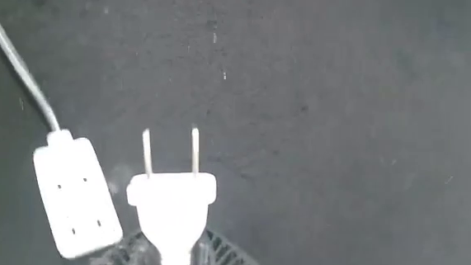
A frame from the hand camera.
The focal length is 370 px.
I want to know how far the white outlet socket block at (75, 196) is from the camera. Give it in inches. 6.9 inches.
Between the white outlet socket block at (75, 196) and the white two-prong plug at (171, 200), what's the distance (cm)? 7.7 centimeters.
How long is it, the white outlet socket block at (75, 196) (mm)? 61 millimeters.
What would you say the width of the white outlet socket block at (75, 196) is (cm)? 3.0 centimeters.
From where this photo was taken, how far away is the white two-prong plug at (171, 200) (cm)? 11.7 centimeters.
